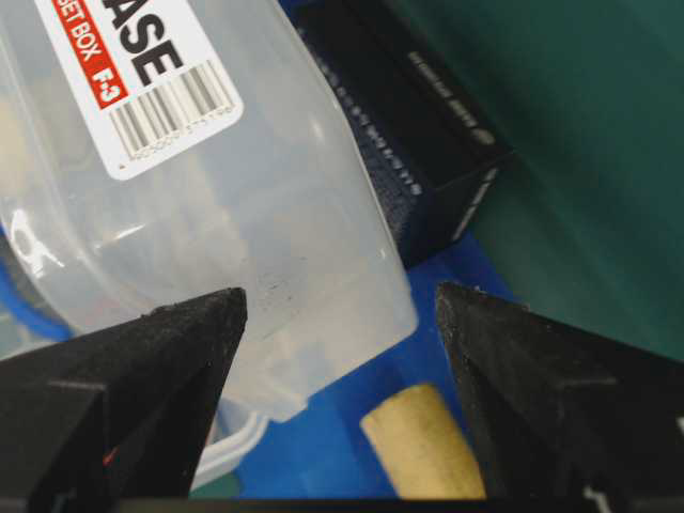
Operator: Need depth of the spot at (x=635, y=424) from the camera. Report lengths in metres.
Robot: Depth: 0.079 metres.
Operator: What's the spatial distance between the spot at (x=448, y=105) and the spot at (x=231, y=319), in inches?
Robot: Looks like 9.7 inches.
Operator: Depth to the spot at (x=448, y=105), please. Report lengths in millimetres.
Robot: Close to 360 millimetres.
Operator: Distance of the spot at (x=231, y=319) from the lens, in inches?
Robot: The camera is 5.8 inches from the spot at (x=231, y=319).
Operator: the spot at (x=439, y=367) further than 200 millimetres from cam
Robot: yes
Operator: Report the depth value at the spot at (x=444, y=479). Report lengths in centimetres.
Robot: Maybe 31.9 centimetres.
